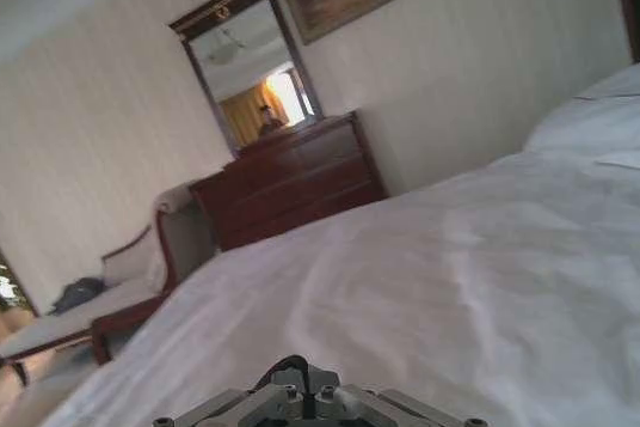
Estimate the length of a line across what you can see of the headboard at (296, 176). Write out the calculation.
Actual size: about 108.4 cm
Edges: (203, 209), (369, 152)
Size in the image = sqrt((369 - 203)^2 + (209 - 152)^2) = 176 px
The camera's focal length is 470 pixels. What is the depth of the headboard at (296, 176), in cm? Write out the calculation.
Depth = focal length * actual size / size in the image = 470 * 108.4 / 176 = 289.5 cm
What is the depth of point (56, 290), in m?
3.959
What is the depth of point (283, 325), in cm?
75.5
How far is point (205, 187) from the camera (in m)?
2.940
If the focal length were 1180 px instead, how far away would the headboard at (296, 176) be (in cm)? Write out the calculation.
Depth = focal length * actual size / size in the image = 1180 * 108.4 / 176 = 726.8 cm
